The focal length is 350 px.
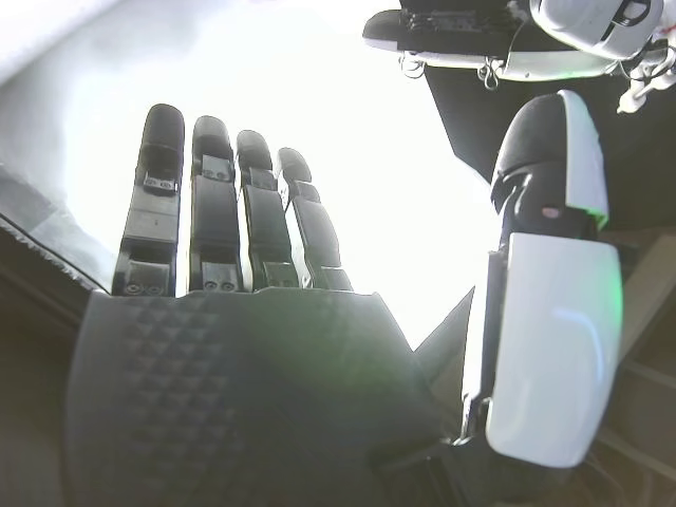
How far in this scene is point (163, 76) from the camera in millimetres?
461

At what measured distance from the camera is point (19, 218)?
42.4 cm
